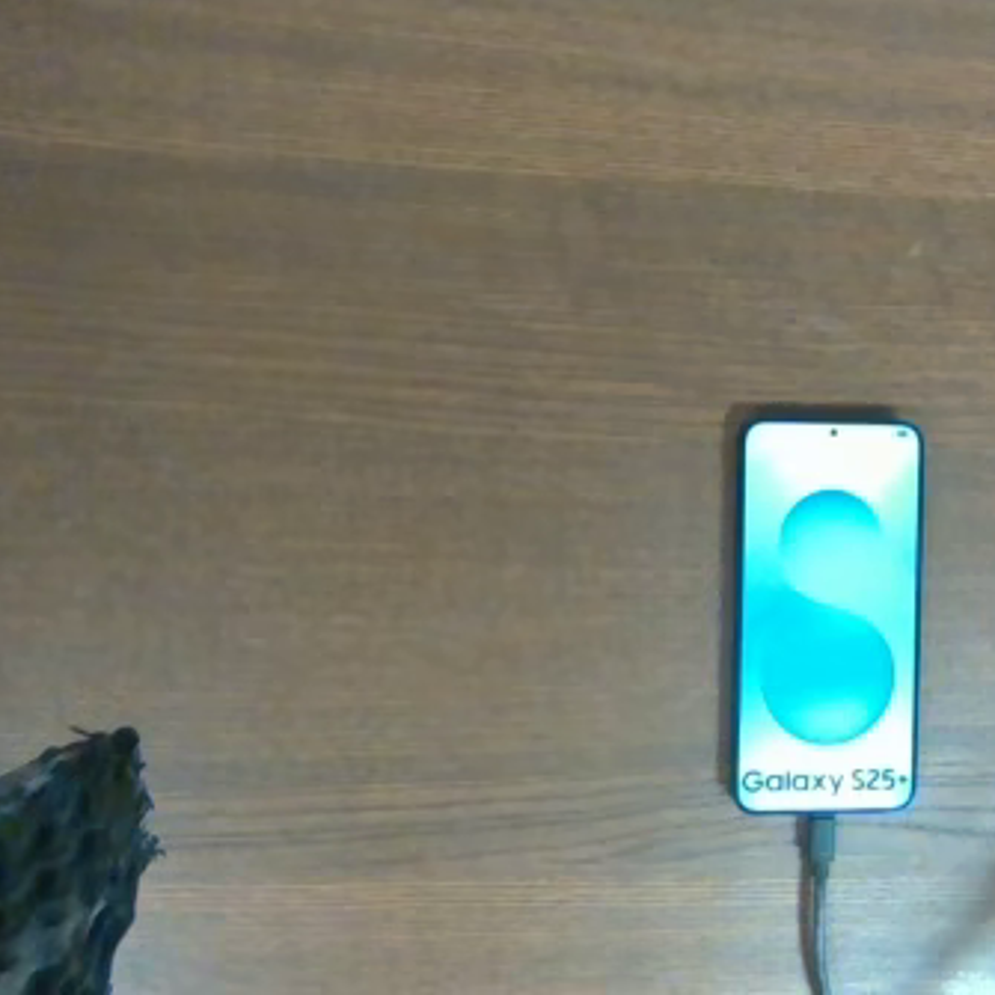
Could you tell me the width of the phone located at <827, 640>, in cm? 7.5 cm.
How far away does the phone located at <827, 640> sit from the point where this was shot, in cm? 38.8 cm.
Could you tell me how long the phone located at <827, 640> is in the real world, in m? 0.157 m.
